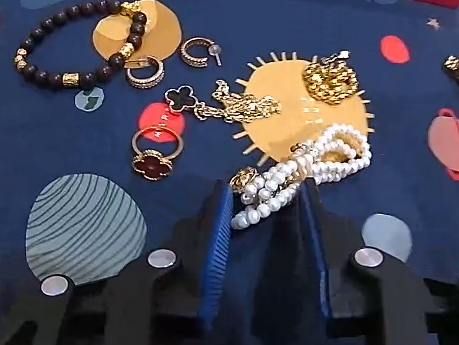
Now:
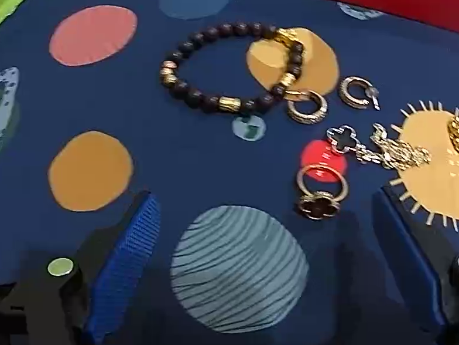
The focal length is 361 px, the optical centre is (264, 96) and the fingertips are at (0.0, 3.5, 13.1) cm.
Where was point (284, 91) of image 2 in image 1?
[122, 60]
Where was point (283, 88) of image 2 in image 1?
[121, 58]
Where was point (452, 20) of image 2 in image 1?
out of view
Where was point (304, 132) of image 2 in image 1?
[142, 97]
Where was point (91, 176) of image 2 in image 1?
out of view
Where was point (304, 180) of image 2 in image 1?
[138, 142]
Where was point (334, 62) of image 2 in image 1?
[177, 26]
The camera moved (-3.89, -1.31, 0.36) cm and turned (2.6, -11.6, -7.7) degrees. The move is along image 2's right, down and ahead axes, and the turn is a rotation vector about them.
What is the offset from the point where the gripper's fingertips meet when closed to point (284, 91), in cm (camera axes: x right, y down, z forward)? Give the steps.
Match in image 1: (122, 60)
Lens distortion: too large to triangulate
Depth ~ 16.2 cm
Right of the camera = (x - centre x) * depth / focal length = (284 - 264) * 16.2 / 361 = 0.9 cm
Down from the camera = (y - centre y) * depth / focal length = (91 - 96) * 16.2 / 361 = -0.2 cm
Offset = (right, down, depth) - fingertips = (0.9, -0.2, 16.2) - (0.0, 3.5, 13.1) = (0.9, -3.7, 3.1) cm
If I closed now, would that point be between the fingertips? no
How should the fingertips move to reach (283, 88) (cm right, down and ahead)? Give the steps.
Match in image 1: (121, 58)
Lens distortion: too large to triangulate
Depth ~ 16.1 cm
Right of the camera = (x - centre x) * depth / focal length = (283 - 264) * 16.1 / 361 = 0.8 cm
Down from the camera = (y - centre y) * depth / focal length = (88 - 96) * 16.1 / 361 = -0.4 cm
Offset = (right, down, depth) - fingertips = (0.8, -0.4, 16.1) - (0.0, 3.5, 13.1) = (0.8, -3.9, 3.0) cm
If I closed now, would that point be between the fingertips? no
